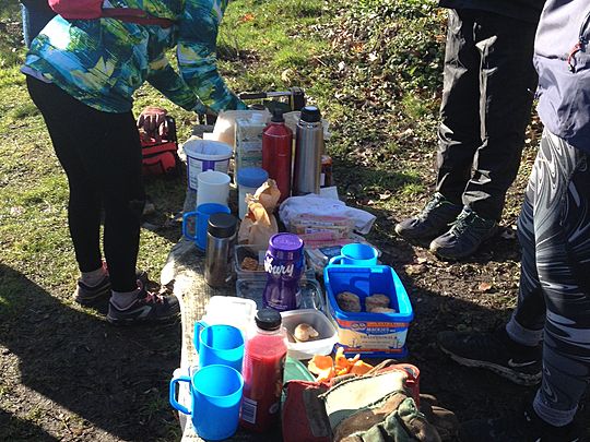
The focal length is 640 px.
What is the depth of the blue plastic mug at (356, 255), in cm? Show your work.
Edge pixels: (328, 262), (378, 261)
Physical size ~ 23.8 cm
Size in pixels = sqrt((378 - 328)**2 + (262 - 261)**2) = 50 px
Distance = focal length * physical size / size in pixels = 640 * 23.8 / 50 = 304.6 cm
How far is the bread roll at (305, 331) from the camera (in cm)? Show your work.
Edge pixels: (293, 333), (319, 333)
Physical size ~ 10.8 cm
Size in pixels = 319 - 293 = 26 px
Distance = focal length * physical size / size in pixels = 640 * 10.8 / 26 = 265.8 cm
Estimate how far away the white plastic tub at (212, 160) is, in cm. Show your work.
Edge pixels: (195, 139), (195, 190)
Physical size ~ 29.5 cm
Size in pixels = 190 - 139 = 51 px
Distance = focal length * physical size / size in pixels = 640 * 29.5 / 51 = 370.2 cm
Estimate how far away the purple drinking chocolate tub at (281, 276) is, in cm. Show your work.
Edge pixels: (284, 232), (282, 311)
Physical size ~ 33.4 cm
Size in pixels = sqrt((284 - 282)**2 + (311 - 232)**2) = 79 px
Distance = focal length * physical size / size in pixels = 640 * 33.4 / 79 = 270.6 cm
